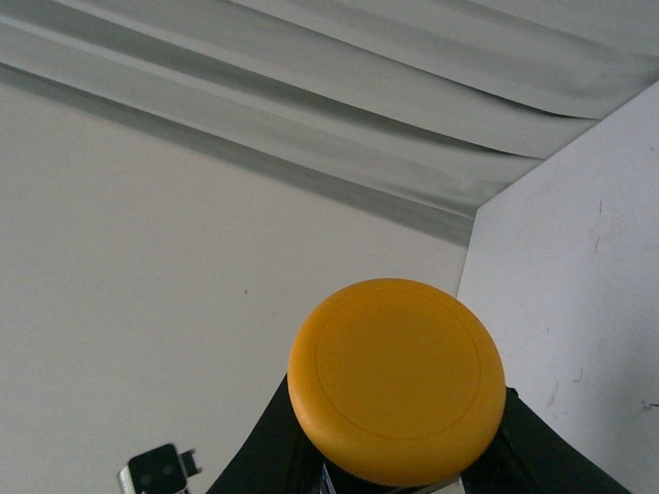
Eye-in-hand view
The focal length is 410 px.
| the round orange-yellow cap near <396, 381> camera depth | 6.6cm |
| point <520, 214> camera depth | 69.2cm |
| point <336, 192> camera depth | 88.4cm |
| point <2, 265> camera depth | 79.4cm |
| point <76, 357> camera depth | 78.2cm |
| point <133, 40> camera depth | 61.5cm |
